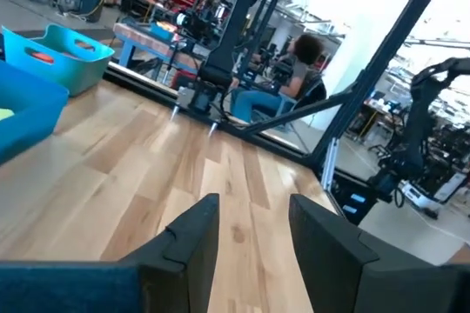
Query: How much higher or lower than the tool line is the blue tray at 11,89, as seen by the wrist camera?
Result: up by 0.013 m
Query: How far sideways must you move the gripper to be aligned with the blue tray at 11,89?
A. left by 0.323 m B. right by 0.323 m
Result: A.
Query: Estimate how much forward motion is left before the fingertips come level with the blue tray at 11,89.
A. 0.466 m B. 0.305 m
Result: B.
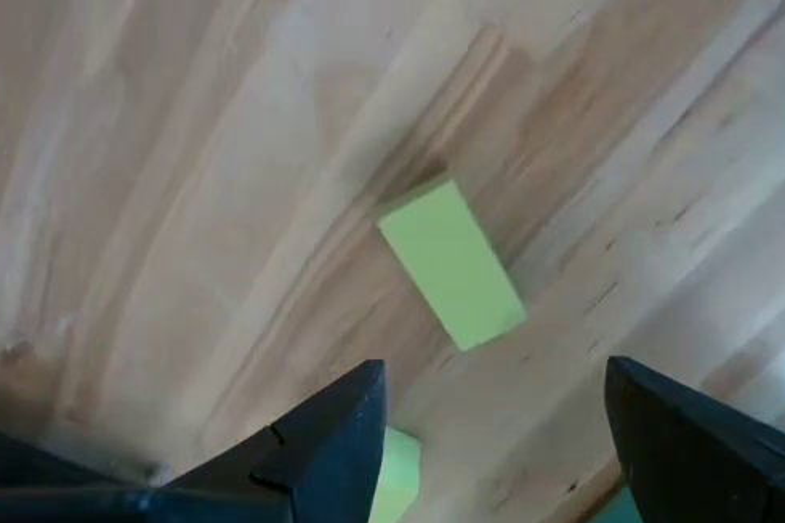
Query: How much higher or lower than the tool line is the yellow-green block at 430,227, as seen by the wrist camera?
Result: up by 0.014 m
Query: How far sideways must you move the gripper to be aligned with the yellow-green block at 430,227?
Result: left by 0.018 m
Query: Estimate how much forward motion is left before the fingertips come level with the yellow-green block at 430,227.
A. 0.284 m B. 0.147 m C. 0.076 m
Result: C.
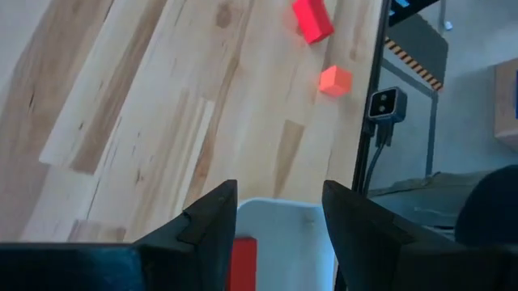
Query: How much higher or lower than the tool line is the red block at 316,24, as seen by the wrist camera?
A. up by 0.092 m B. down by 0.092 m
Result: A.
Query: How far sideways must you move the gripper to be aligned with the orange cube at 335,84?
A. left by 0.090 m B. right by 0.090 m
Result: B.
Query: Estimate how much forward motion is left before the fingertips come level with the red block at 316,24.
A. 0.292 m B. 0.592 m
Result: A.
